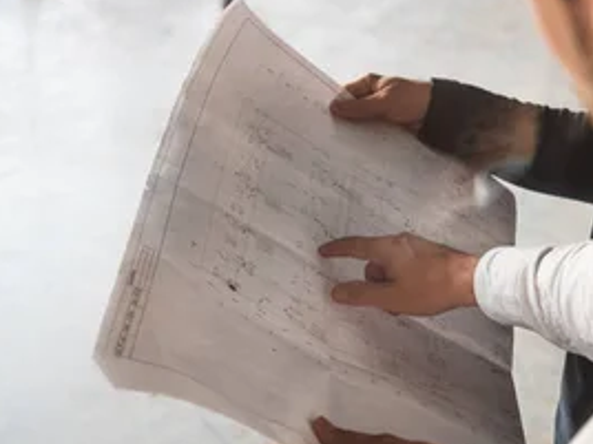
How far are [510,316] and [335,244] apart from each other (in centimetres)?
14

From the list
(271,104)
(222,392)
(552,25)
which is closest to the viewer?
(552,25)

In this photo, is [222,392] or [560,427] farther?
[560,427]

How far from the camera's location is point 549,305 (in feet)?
2.78

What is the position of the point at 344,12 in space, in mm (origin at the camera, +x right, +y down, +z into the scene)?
(152, -673, 4187)

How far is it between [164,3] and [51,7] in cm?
36

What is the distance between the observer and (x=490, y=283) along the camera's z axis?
921 millimetres

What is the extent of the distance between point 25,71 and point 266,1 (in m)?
0.98

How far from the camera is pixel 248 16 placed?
3.31 ft

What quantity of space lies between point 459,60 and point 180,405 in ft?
6.29

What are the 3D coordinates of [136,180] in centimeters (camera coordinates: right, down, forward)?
(-35, -9, 293)

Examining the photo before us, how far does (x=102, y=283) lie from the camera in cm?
251

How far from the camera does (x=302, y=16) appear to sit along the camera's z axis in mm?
4118

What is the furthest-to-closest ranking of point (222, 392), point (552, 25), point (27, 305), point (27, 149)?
1. point (27, 149)
2. point (27, 305)
3. point (222, 392)
4. point (552, 25)

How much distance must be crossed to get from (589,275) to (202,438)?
1354mm

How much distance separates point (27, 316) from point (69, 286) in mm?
128

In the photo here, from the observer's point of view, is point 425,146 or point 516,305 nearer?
point 516,305

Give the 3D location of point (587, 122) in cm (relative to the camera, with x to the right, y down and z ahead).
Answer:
(25, -9, 112)

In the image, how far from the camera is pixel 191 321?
2.73 ft

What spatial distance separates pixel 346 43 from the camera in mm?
3882

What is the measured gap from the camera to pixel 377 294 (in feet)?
3.15

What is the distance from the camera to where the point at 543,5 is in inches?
23.3

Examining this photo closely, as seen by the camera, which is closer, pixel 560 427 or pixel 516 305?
pixel 516 305
